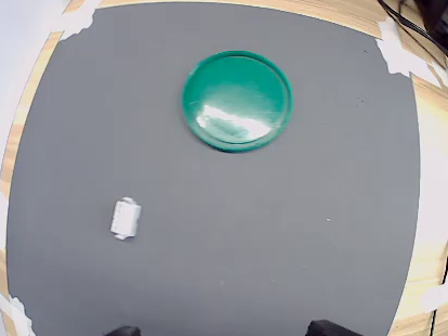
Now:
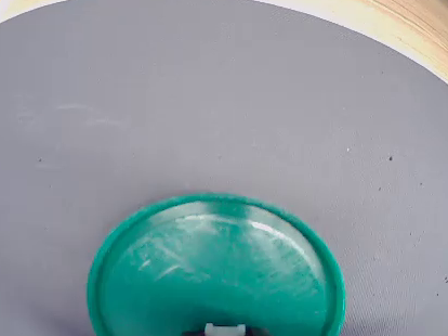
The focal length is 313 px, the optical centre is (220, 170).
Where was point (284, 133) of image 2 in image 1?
[257, 39]
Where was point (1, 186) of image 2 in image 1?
[130, 67]
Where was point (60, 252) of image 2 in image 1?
[169, 83]
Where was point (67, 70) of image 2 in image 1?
[173, 25]
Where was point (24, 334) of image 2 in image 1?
[110, 156]
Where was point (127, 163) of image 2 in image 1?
[204, 49]
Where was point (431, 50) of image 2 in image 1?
[325, 12]
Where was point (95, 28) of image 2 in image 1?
[184, 12]
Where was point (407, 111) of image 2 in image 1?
[308, 32]
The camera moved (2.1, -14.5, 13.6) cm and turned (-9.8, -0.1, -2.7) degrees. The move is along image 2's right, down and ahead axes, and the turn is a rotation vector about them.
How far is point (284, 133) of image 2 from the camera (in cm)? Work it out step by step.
In image 1: (257, 39)
Lens distortion: too large to triangulate
Depth ≈ 9.0 cm
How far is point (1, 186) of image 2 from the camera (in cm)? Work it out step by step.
In image 1: (130, 67)
Lens distortion: too large to triangulate
Depth ≈ 9.6 cm
